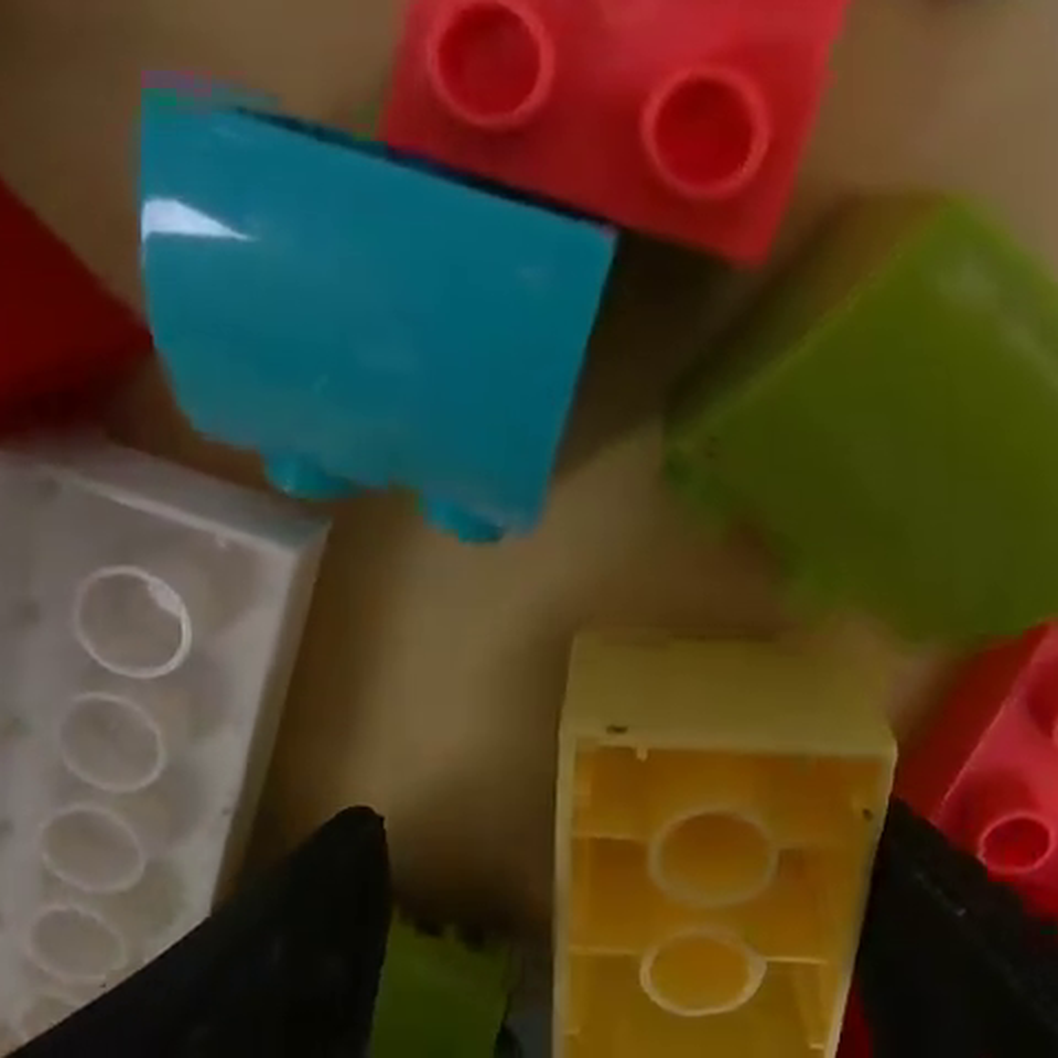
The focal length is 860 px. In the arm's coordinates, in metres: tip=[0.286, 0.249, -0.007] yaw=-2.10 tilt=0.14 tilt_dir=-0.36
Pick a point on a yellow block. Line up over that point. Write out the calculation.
Yellow block: pixel (713, 730)
Where the gripper would land: (622, 849)
Gap right in the picture ≈ 0.009 m
Gap up in the picture ≈ 0.019 m
Picture right, in the arm's axes = (cos(yaw), sin(yaw)) = (cos(-2.10), sin(-2.10)) = (-0.505, -0.863)
Picture up, in the arm's axes = (-sin(yaw), cos(yaw)) = (0.863, -0.505)
Move = gap right × picture right + gap up × picture up = 0.009 × (-0.505, -0.863) + 0.019 × (0.863, -0.505) = (0.012, -0.017) m
Target = tip + move = (0.286, 0.249) + (0.012, -0.017) = (0.298, 0.232) m
Length of the move = √(0.012² + (-0.017)²) = 0.021 m
Lined up before the move (within 0.02 m)? 0.021 ≥ 0.02, so no
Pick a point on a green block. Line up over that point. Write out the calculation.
Green block: pixel (953, 441)
Where the gripper would land: (622, 849)
Gap right in the picture ≈ 0.025 m
Gap up in the picture ≈ 0.050 m
Picture right, in the arm's axes = (cos(yaw), sin(yaw)) = (cos(-2.10), sin(-2.10)) = (-0.505, -0.863)
Picture up, in the arm's axes = (-sin(yaw), cos(yaw)) = (0.863, -0.505)
Move = gap right × picture right + gap up × picture up = 0.025 × (-0.505, -0.863) + 0.050 × (0.863, -0.505) = (0.031, -0.047) m
Target = tip + move = (0.286, 0.249) + (0.031, -0.047) = (0.317, 0.202) m
Length of the move = √(0.031² + (-0.047)²) = 0.056 m
Lined up before the move (within 0.02 m)? 0.056 ≥ 0.02, so no
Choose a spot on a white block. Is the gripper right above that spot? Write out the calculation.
White block: pixel (126, 682)
Where the gripper would land: (622, 849)
Gap right in the picture ≈ -0.055 m
Gap up in the picture ≈ 0.019 m
Picture right, in the arm's axes = (cos(yaw), sin(yaw)) = (cos(-2.10), sin(-2.10)) = (-0.505, -0.863)
Picture up, in the arm's axes = (-sin(yaw), cos(yaw)) = (0.863, -0.505)
Move = gap right × picture right + gap up × picture up = -0.055 × (-0.505, -0.863) + 0.019 × (0.863, -0.505) = (0.044, 0.038) m
Target = tip + move = (0.286, 0.249) + (0.044, 0.038) = (0.330, 0.287) m
Length of the move = √(0.044² + 0.038²) = 0.058 m
Lined up (within 0.02 m)? 0.058 ≥ 0.02, so no
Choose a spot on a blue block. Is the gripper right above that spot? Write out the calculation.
Blue block: pixel (369, 309)
Where the gripper would land: (622, 849)
Gap right in the picture ≈ -0.017 m
Gap up in the picture ≈ 0.059 m
Picture right, in the arm's axes = (cos(yaw), sin(yaw)) = (cos(-2.10), sin(-2.10)) = (-0.505, -0.863)
Picture up, in the arm's axes = (-sin(yaw), cos(yaw)) = (0.863, -0.505)
Move = gap right × picture right + gap up × picture up = -0.017 × (-0.505, -0.863) + 0.059 × (0.863, -0.505) = (0.060, -0.015) m
Target = tip + move = (0.286, 0.249) + (0.060, -0.015) = (0.346, 0.234) m
Length of the move = √(0.060² + (-0.015)²) = 0.062 m
Lined up (within 0.02 m)? 0.062 ≥ 0.02, so no
